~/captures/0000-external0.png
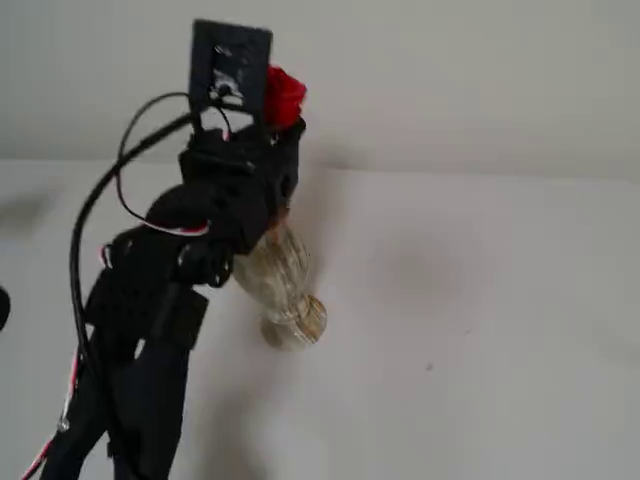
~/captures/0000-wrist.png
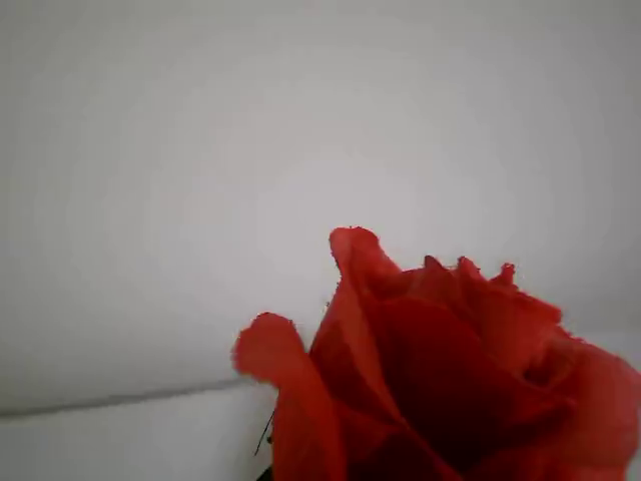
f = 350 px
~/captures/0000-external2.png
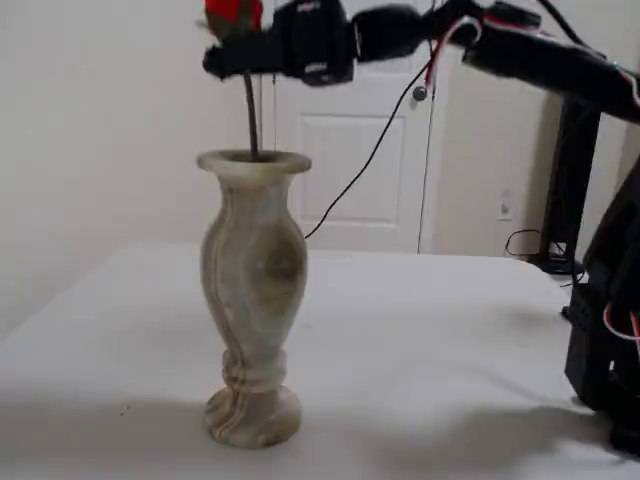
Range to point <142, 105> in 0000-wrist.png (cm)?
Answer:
35.9cm, roughly.
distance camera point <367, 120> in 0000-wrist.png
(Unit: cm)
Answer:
About 37.6cm from the camera.
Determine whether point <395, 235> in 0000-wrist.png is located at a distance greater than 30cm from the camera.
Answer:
Yes.
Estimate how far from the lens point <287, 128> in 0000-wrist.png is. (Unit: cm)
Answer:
Around 37.4cm.
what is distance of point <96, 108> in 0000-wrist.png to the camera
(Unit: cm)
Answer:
Roughly 35.7cm.
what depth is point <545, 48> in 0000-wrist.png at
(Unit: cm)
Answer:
Its depth is about 36.7cm.
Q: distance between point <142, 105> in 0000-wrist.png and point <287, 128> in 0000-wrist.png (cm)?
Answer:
Estimated: 15.0cm.
